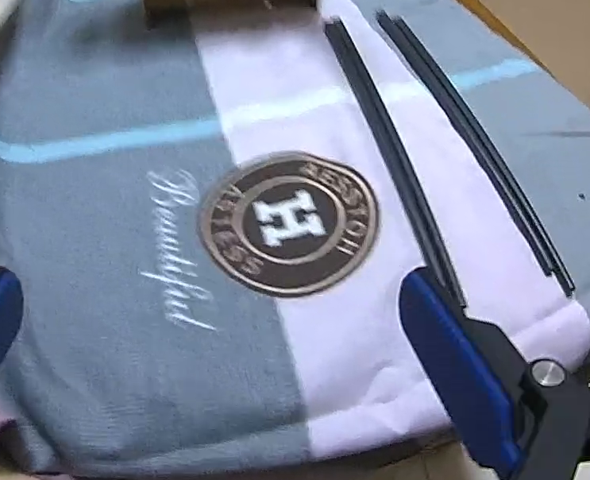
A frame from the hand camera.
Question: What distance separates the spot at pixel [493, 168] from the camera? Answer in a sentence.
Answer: The photo places the spot at pixel [493, 168] at a depth of 9.7 in.

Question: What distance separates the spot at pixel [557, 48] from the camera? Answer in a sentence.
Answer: The photo places the spot at pixel [557, 48] at a depth of 26.5 in.

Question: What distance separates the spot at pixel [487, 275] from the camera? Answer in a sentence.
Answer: The photo places the spot at pixel [487, 275] at a depth of 8.2 in.

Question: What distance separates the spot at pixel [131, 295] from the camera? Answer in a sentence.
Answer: The photo places the spot at pixel [131, 295] at a depth of 7.8 in.

